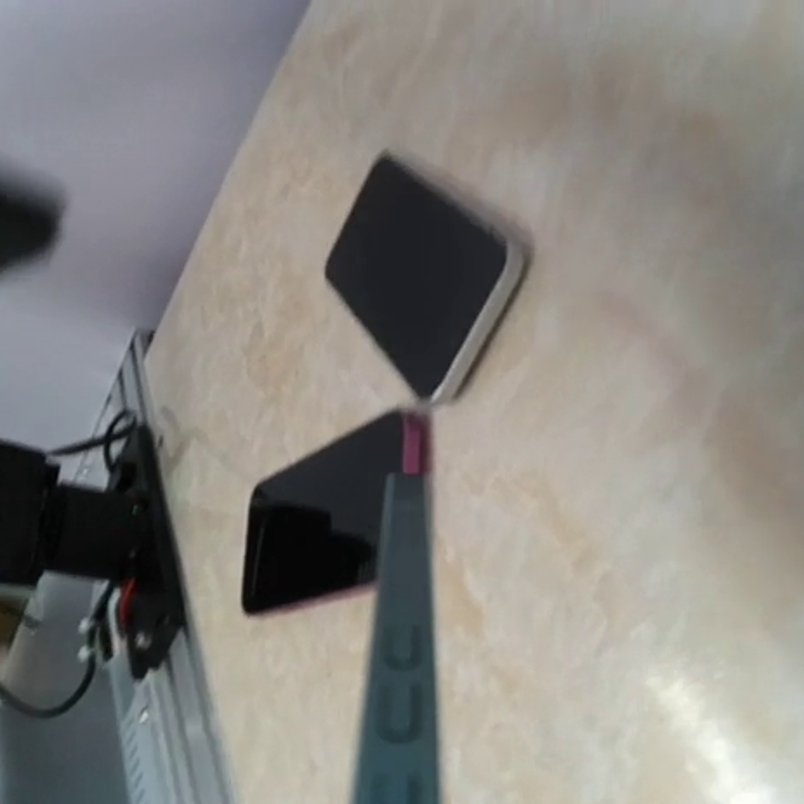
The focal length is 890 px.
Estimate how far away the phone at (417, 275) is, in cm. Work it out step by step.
Actual size ≈ 7.1 cm
Edge pixels: (377, 344), (460, 202)
Size in pixels = √((460 - 377)² + (344 - 202)²) = 164 px
Depth = focal length × actual size / size in pixels = 890 × 7.1 / 164 = 38.5 cm
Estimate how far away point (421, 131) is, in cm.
41.3
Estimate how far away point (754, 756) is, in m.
0.204
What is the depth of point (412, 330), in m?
0.360
